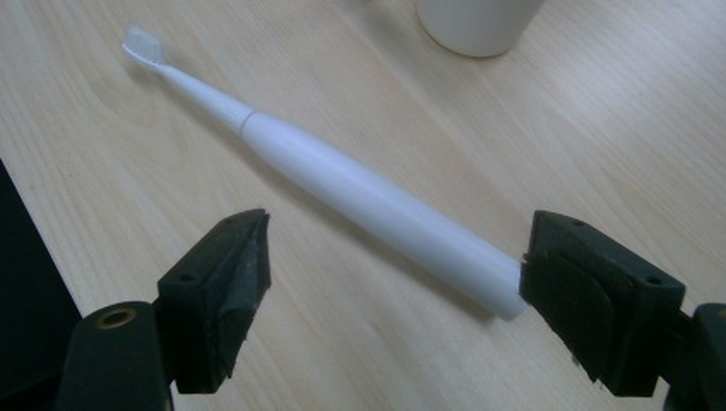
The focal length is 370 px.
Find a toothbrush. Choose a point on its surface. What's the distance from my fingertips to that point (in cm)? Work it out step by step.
Where the fingertips would meet: pixel (391, 233), depth ≈ 11.2 cm
Toothbrush: pixel (360, 197), depth ≈ 16.4 cm
Forward = object depth − fingertip depth = 16.4 − 11.2 = 5.2 cm
Right of the fingertips ≈ -0.9 cm
Down from the fingertips ≈ -1.2 cm
Total distance = √(forward² + right² + down²) = √(5.2² + (-0.9)² + (-1.2)²) = 5.4 cm
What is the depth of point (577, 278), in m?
0.08
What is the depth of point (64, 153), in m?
0.18
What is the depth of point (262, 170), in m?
0.19
